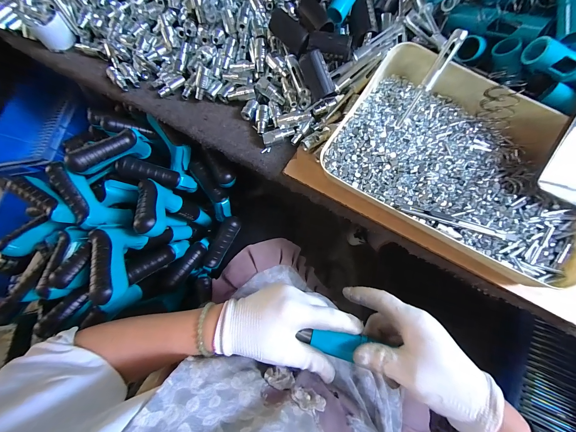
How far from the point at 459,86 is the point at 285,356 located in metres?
0.43

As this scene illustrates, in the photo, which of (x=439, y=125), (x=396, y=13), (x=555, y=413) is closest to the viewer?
(x=439, y=125)

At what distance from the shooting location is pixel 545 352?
52.9 cm

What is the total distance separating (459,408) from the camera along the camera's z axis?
0.21 m

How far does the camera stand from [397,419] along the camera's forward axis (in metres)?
0.40

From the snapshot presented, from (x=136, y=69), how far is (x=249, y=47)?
8.47 inches

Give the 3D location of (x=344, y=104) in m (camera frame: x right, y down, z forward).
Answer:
(0.087, -0.173, 0.392)

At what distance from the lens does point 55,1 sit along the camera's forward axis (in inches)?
18.17

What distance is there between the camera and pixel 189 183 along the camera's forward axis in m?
0.48

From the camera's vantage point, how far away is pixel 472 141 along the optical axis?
0.36 meters

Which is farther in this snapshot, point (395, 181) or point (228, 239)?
point (228, 239)

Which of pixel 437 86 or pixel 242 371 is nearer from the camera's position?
pixel 242 371

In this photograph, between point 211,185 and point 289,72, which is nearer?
point 289,72

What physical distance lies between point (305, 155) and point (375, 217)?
0.466ft

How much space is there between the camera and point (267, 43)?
41.0 centimetres

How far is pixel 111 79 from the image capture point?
452 mm

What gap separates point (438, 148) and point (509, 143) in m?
0.11

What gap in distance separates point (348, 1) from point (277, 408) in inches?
21.06

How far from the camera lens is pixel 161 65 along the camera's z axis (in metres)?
0.45

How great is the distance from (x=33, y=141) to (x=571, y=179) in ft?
4.36

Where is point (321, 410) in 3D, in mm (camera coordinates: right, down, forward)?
(32, 189, 245)

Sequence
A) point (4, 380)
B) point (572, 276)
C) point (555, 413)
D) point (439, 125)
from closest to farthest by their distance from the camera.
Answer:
point (4, 380) → point (572, 276) → point (439, 125) → point (555, 413)

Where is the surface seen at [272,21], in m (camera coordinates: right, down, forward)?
(-0.023, -0.298, 0.387)
